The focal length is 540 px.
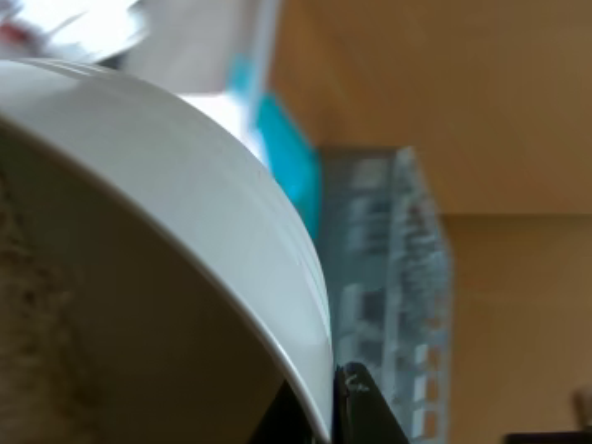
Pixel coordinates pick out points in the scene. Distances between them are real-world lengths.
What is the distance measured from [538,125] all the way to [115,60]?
67.6 cm

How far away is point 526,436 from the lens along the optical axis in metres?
0.490

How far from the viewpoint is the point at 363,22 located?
0.622 meters

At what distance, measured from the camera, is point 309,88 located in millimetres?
619

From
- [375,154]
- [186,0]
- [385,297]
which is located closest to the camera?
[186,0]

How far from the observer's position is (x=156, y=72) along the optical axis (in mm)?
276

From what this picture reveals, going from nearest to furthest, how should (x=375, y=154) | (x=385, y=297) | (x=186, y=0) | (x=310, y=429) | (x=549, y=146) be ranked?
(x=310, y=429) < (x=186, y=0) < (x=385, y=297) < (x=375, y=154) < (x=549, y=146)

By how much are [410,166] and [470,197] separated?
1.586 feet

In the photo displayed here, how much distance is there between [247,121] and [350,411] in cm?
20.2

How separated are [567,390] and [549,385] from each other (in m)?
0.034

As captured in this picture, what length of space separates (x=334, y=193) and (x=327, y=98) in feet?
0.480

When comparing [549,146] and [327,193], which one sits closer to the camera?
[327,193]

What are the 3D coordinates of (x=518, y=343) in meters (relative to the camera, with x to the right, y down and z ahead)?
(0.461, 0.252, 1.099)

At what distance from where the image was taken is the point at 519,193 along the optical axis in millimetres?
1025

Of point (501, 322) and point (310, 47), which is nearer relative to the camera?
point (310, 47)

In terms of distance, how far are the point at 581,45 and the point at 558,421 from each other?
75.7cm

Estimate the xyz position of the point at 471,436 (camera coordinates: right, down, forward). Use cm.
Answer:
(35.1, 42.7, 107.0)

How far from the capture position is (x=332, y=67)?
27.47 inches

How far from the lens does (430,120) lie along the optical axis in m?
0.814

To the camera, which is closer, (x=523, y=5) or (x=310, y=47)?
(x=523, y=5)

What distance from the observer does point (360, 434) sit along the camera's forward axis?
0.219 ft

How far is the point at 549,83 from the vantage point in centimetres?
67.9

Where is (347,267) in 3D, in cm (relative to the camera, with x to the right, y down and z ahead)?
(5.5, 4.7, 56.9)
